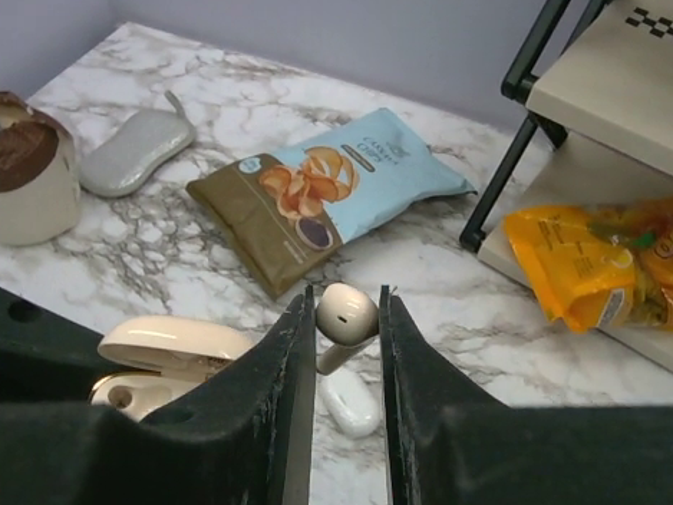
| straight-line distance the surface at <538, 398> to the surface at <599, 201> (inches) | 10.1 |
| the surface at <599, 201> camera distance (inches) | 25.2 |
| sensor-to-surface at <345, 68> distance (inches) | 31.8 |
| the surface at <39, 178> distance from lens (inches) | 22.7 |
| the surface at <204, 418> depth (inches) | 3.0 |
